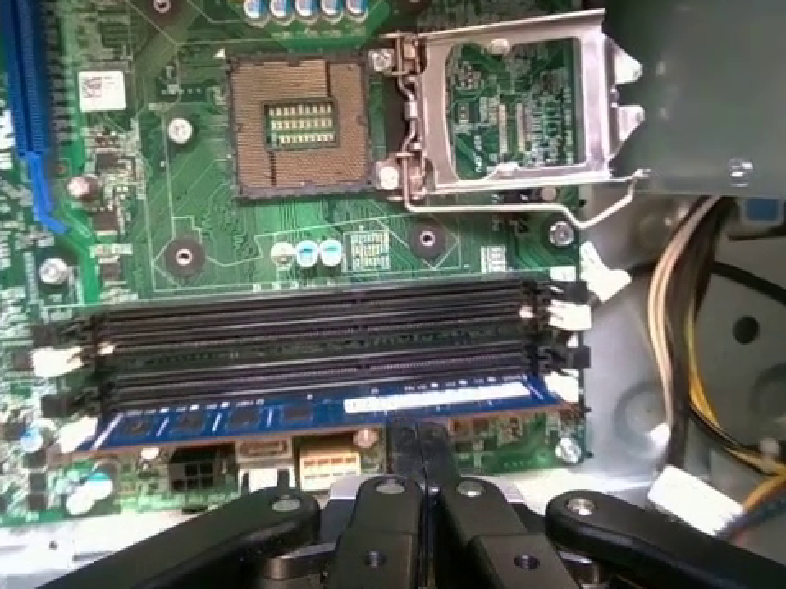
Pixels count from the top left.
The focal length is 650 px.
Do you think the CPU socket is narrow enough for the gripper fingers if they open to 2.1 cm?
Nope.
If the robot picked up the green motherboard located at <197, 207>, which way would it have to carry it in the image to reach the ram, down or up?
down
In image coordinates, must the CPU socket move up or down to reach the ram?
down
